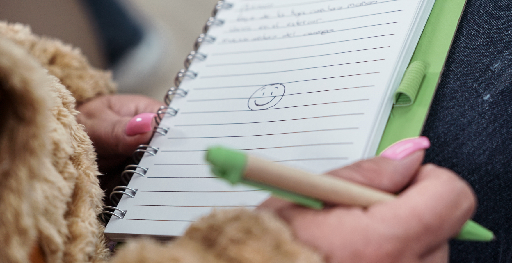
Along its longest axis, the green and wood pen located at (310, 186) measures 13 cm.
The width across the wooden pen barrel located at (314, 184) works out to 1 cm.
Relative to the camera, the green and wood pen located at (310, 186) sits at a depth of 22 cm.
